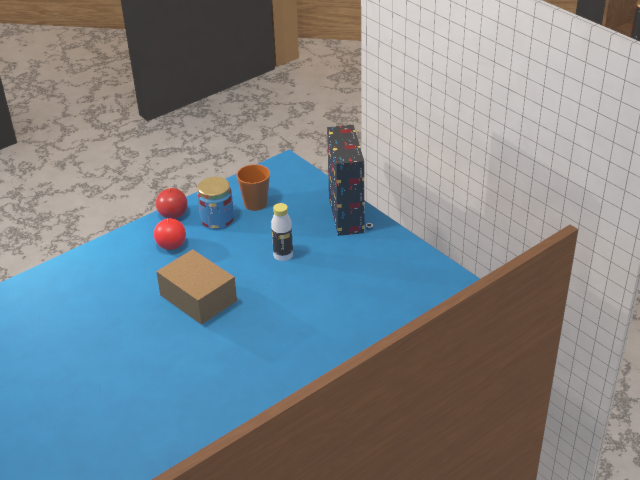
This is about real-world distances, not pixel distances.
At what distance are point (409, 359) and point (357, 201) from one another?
60.7cm

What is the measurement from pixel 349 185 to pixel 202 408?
0.611 metres

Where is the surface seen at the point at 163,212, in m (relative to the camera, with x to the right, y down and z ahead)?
(-0.362, -0.064, 2.328)

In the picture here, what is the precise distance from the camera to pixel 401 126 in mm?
2596

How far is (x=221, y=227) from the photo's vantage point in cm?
232.1

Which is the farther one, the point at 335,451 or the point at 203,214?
the point at 203,214

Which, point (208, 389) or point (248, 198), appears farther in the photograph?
point (248, 198)

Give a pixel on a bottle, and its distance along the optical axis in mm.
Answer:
(282,233), 2183 mm

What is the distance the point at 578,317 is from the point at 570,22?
2.355ft

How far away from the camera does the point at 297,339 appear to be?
2.036 meters

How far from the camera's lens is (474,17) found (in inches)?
87.30

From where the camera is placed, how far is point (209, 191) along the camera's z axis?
2274 millimetres

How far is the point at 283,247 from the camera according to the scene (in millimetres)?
2208

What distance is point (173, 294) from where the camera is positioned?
210.3cm

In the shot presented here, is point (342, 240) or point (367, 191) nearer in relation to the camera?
point (342, 240)

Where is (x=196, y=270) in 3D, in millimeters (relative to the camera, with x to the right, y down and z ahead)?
(-259, 64, 2107)

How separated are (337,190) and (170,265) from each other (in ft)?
1.316

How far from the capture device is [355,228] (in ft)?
7.510
